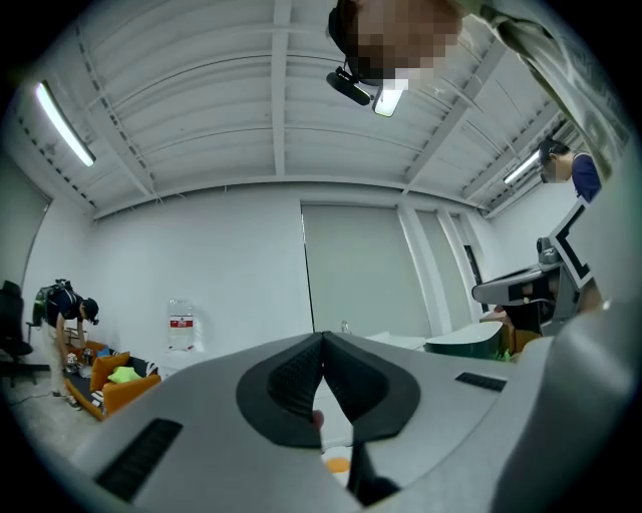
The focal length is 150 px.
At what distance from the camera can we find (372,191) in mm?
2002

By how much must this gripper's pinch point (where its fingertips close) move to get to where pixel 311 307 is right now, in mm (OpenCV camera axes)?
(-90, 425, 1358)

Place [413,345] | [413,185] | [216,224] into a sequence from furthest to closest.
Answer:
1. [413,185]
2. [216,224]
3. [413,345]

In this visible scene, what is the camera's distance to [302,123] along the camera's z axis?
1222 mm

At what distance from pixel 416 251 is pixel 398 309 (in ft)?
2.816

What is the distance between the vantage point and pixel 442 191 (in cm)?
217.0

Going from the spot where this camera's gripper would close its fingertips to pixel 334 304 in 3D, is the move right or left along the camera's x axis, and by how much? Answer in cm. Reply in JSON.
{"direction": "right", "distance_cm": 14.6}

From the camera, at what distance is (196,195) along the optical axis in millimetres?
1539

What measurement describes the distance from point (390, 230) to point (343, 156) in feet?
3.911

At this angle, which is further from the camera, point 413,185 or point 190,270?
point 413,185

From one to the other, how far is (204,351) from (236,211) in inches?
57.88

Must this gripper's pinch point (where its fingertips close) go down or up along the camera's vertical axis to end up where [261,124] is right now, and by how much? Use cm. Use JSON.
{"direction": "up", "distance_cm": 138.3}

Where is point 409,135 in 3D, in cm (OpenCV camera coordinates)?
(110.3, -151.9, 138.5)

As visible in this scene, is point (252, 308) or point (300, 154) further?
point (300, 154)

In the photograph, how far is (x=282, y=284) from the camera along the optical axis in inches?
55.49

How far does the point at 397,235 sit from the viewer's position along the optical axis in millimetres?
2041

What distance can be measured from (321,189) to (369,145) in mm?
817

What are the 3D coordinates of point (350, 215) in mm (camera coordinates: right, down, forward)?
(418, -589, 1985)

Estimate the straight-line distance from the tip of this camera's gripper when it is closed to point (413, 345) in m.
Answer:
1.198

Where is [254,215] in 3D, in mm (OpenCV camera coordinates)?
(-736, -490, 1594)

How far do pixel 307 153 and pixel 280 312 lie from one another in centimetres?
175.8

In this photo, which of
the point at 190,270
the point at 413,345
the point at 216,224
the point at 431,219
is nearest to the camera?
the point at 413,345

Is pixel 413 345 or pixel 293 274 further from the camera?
pixel 293 274

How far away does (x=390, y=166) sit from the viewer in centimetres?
184.4

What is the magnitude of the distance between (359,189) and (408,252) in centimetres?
113.2

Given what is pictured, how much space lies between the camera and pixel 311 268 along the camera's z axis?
5.353 ft

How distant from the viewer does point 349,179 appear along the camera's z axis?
1813 millimetres
